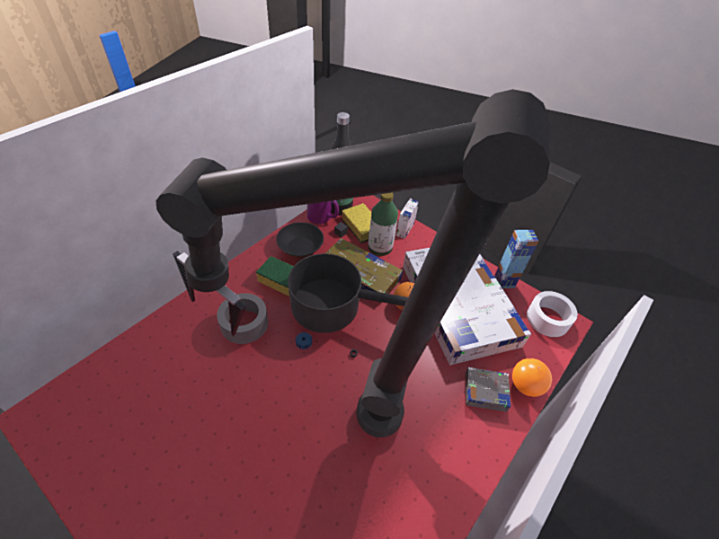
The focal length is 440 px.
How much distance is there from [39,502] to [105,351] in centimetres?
108.3

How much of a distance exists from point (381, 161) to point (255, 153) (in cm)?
90.7

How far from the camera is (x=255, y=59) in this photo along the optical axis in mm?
1089

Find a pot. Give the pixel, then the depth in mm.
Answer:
(329,290), 1111 mm

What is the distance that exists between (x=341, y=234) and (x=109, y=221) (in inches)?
22.44

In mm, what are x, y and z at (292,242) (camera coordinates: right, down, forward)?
(-185, -73, 1214)

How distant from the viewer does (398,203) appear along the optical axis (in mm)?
2812

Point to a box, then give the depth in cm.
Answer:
(487, 389), 92.8 cm

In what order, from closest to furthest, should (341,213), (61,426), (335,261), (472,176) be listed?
(472,176) < (61,426) < (335,261) < (341,213)

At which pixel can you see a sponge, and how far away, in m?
(358, 221), 1.241 m

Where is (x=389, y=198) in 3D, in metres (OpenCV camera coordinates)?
(0.074, -0.174, 1.082)

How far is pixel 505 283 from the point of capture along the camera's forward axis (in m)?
1.138

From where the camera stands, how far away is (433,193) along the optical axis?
2900 mm

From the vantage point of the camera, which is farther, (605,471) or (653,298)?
(653,298)

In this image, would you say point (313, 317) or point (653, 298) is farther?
point (653, 298)

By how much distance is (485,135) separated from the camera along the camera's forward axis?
371mm

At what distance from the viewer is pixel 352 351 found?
99.8 centimetres

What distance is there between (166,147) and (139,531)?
78.4 centimetres

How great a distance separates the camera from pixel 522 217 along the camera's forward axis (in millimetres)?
2287

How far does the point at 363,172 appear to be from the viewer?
447 mm
